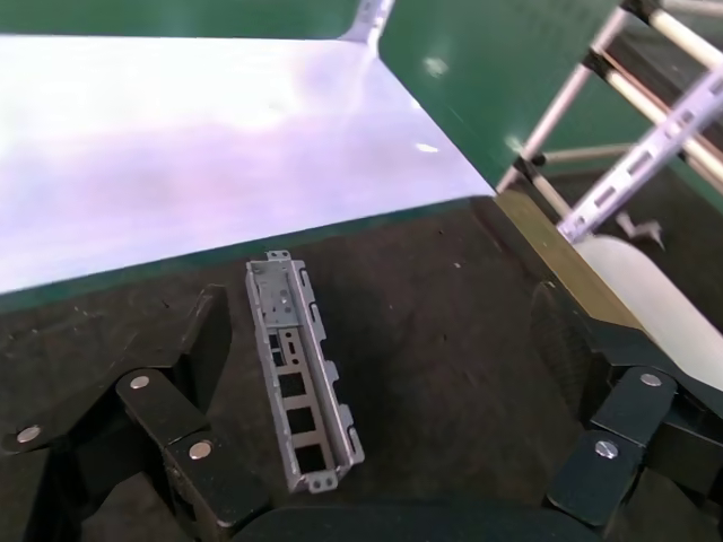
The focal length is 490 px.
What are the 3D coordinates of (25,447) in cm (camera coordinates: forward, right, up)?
(8.8, -6.2, -3.3)

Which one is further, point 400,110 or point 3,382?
point 400,110

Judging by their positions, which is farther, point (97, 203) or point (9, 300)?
point (97, 203)

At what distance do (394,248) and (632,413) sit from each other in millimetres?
263

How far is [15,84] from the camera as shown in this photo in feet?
1.49

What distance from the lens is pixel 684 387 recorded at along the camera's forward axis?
0.11 metres

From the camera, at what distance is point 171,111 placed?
507 mm

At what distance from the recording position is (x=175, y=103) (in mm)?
516

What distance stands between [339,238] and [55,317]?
0.584 ft

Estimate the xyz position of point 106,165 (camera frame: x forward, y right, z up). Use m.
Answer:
(0.441, -0.231, 0.096)

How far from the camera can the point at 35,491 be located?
0.255 feet

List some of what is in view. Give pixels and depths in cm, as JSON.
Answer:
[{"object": "black container", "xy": [436, 305], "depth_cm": 33.6}]

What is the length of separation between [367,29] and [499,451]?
66.4 cm

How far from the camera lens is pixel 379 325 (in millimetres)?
312

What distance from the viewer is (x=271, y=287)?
0.29 meters

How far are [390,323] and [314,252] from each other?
70 millimetres

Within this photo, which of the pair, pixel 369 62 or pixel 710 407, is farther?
pixel 369 62

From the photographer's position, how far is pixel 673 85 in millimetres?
854
